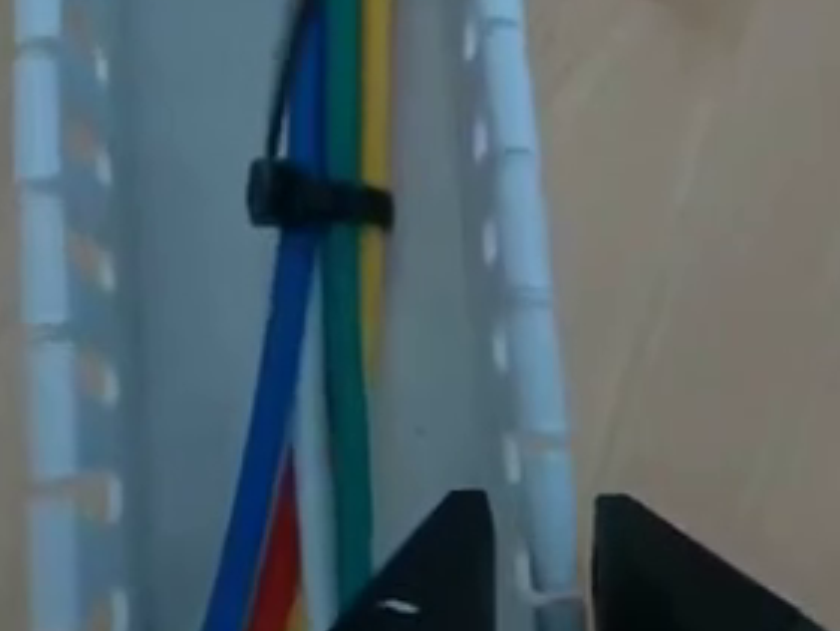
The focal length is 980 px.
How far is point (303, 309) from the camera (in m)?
0.14
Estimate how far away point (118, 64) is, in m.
0.15
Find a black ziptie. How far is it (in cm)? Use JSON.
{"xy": [321, 201], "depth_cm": 13.7}
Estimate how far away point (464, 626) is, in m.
0.07
